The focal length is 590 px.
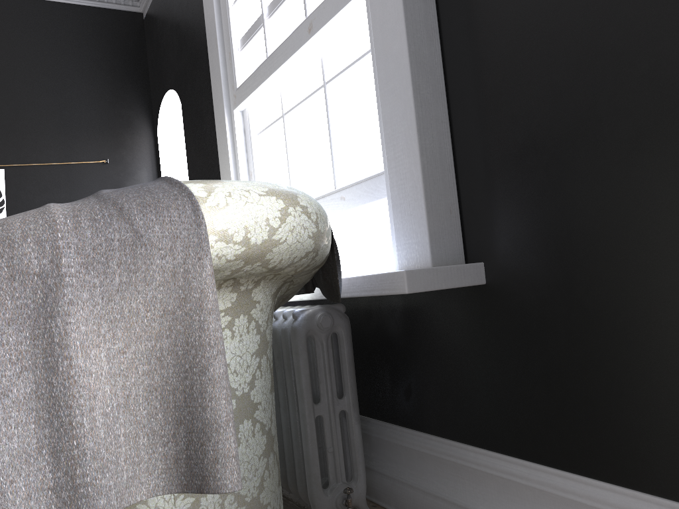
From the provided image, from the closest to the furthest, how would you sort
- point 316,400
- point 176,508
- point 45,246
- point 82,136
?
point 45,246 → point 176,508 → point 316,400 → point 82,136

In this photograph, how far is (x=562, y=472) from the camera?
158 cm

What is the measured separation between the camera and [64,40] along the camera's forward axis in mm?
4975

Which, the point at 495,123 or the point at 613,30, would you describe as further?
the point at 495,123

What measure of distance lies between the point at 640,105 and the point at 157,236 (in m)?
1.08

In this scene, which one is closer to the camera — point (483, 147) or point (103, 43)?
point (483, 147)

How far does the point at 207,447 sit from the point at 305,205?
1.75 ft

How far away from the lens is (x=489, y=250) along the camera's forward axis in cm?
176

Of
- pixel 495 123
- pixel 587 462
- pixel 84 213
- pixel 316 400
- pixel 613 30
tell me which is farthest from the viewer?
pixel 316 400

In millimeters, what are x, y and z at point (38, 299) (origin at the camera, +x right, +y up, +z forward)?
(-443, -49, 866)

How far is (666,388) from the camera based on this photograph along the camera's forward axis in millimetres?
1315

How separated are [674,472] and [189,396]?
3.55ft

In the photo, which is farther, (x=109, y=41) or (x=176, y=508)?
(x=109, y=41)

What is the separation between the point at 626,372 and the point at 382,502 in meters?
1.26

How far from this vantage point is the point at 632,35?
52.0 inches

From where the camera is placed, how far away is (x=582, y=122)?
4.76 feet

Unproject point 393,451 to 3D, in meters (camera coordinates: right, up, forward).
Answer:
(0.21, -0.71, 2.26)

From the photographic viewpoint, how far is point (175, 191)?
104 centimetres

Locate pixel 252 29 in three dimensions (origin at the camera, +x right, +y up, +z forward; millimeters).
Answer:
(-437, 1196, 2968)

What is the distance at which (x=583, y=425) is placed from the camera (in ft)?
4.97

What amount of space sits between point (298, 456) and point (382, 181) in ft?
3.45

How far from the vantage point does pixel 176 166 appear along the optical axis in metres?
5.26

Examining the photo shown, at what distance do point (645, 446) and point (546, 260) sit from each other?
0.51 meters
